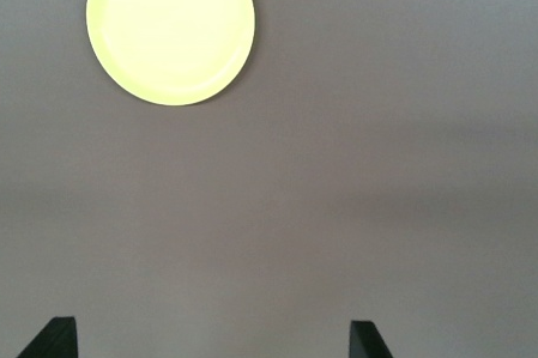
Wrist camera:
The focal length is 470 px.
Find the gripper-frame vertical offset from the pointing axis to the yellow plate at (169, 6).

Shift 19.3 centimeters up.

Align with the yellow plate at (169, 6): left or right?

Confirmed: left.

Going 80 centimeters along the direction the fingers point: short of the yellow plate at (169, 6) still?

nope

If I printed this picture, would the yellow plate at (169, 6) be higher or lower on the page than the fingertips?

In the picture, the yellow plate at (169, 6) appears higher than the fingertips.

